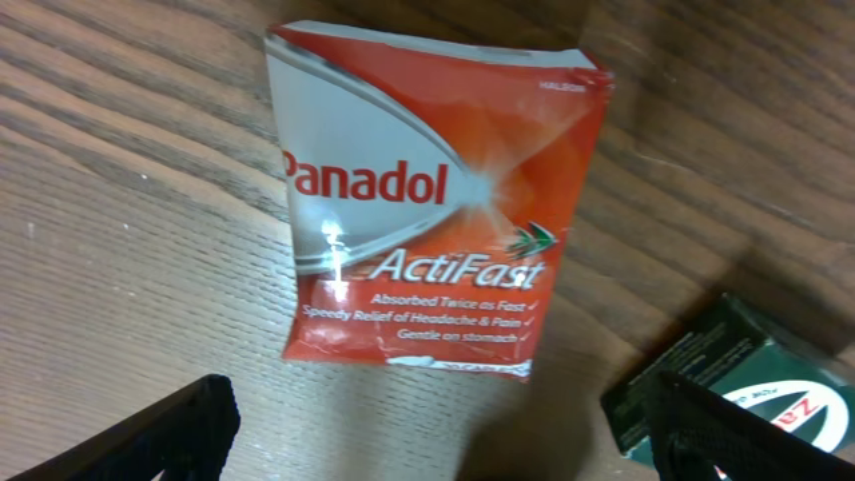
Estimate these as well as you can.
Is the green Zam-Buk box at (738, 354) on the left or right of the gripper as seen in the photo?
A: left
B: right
B: right
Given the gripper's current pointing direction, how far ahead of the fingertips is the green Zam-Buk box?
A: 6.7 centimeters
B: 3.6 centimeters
B: 3.6 centimeters
